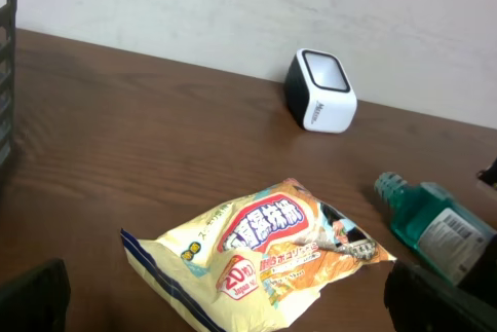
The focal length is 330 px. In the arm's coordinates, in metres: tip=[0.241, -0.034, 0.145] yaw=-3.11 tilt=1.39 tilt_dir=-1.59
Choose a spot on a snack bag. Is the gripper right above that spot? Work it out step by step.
Snack bag: pixel (239, 267)
Spot straight below the gripper: below the image
Offset right in the image ~ 0.043 m
Offset up in the image ~ 0.088 m
Image right, in the arm's axes = (cos(yaw), sin(yaw)) = (cos(-3.11), sin(-3.11)) = (-1.000, -0.032)
Image up, in the arm's axes = (-sin(yaw), cos(yaw)) = (0.032, -1.000)
Move = offset right * image right + offset up * image up = 0.043 * (-1.000, -0.032) + 0.088 * (0.032, -1.000) = (-0.040, -0.089) m
Goal = tip + move = (0.241, -0.034) + (-0.040, -0.089) = (0.201, -0.123) m
Distance to move = sqrt((-0.040)**2 + (-0.089)**2) = 0.098 m
Lined up (within 0.02 m)? 0.098 >= 0.02, so no
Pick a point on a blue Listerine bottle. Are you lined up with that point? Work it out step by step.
Blue Listerine bottle: pixel (447, 235)
Spot straight below the gripper: below the image
Offset right in the image ~ 0.251 m
Offset up in the image ~ 0.156 m
Image right, in the arm's axes = (cos(yaw), sin(yaw)) = (cos(-3.11), sin(-3.11)) = (-1.000, -0.032)
Image up, in the arm's axes = (-sin(yaw), cos(yaw)) = (0.032, -1.000)
Move = offset right * image right + offset up * image up = 0.251 * (-1.000, -0.032) + 0.156 * (0.032, -1.000) = (-0.246, -0.164) m
Goal = tip + move = (0.241, -0.034) + (-0.246, -0.164) = (-0.005, -0.198) m
Distance to move = sqrt((-0.246)**2 + (-0.164)**2) = 0.296 m
Lined up (within 0.02 m)? 0.296 >= 0.02, so no
